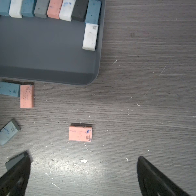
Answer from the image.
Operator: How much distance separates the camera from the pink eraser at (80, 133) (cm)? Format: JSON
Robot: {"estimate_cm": 20.5}
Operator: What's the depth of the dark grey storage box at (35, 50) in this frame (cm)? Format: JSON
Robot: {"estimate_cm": 21.9}
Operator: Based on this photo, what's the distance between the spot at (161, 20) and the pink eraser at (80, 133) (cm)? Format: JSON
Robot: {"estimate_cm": 25.6}
